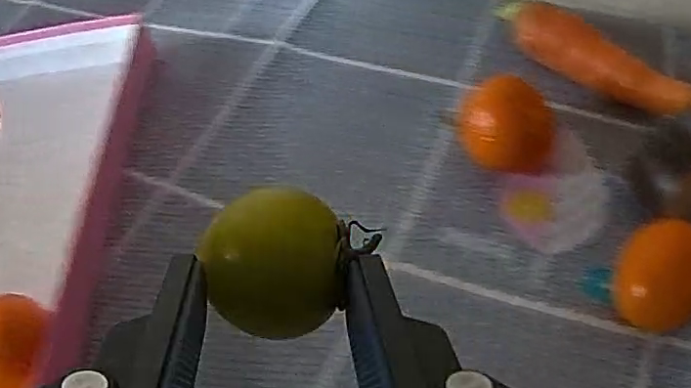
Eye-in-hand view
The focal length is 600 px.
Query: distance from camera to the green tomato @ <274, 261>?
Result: 4.4 inches.
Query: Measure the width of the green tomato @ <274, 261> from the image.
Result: 1.1 inches.
